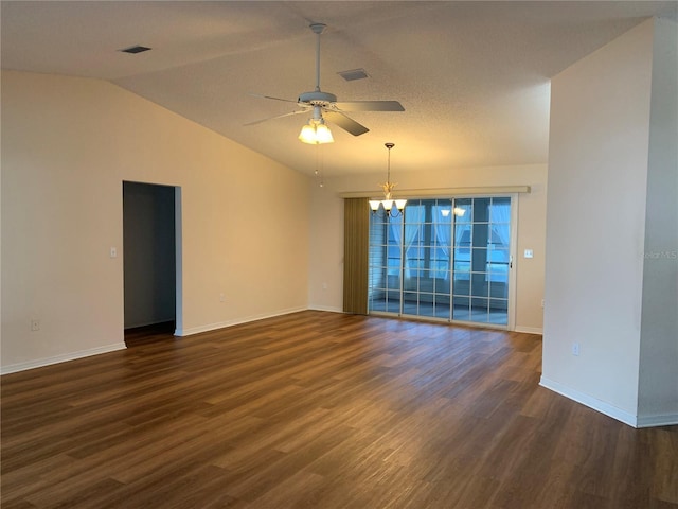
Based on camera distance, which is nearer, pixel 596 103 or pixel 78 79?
pixel 596 103

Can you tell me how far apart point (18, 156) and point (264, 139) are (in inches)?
130

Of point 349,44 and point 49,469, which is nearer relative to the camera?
point 49,469

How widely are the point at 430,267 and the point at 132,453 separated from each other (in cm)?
609

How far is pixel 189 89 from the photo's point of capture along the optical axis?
5.56m

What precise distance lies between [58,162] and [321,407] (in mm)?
4083

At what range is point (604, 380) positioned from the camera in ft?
12.8

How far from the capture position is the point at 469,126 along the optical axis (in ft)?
19.2

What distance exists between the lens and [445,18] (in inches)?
139

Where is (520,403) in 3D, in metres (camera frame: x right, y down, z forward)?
(1.64, 1.34, 4.14)

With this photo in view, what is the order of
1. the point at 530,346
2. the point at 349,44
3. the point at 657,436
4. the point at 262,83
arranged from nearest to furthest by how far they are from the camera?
the point at 657,436 → the point at 349,44 → the point at 262,83 → the point at 530,346

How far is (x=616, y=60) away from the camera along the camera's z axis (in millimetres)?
3775

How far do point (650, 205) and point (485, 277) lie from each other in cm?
427

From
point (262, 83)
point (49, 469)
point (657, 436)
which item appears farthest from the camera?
point (262, 83)

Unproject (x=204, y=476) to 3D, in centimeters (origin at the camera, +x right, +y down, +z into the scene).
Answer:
(-83, 137, 283)

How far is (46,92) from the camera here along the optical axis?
201 inches

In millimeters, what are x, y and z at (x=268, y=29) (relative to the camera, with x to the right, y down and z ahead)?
(-592, -1890, 3844)

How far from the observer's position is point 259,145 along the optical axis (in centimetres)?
754

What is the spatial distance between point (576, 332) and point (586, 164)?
1524mm

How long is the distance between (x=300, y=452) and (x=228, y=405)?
1.11 meters

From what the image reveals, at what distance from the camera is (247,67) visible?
4.75 m

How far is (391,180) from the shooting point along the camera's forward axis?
8.52 metres

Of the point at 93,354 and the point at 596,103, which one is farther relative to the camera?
the point at 93,354
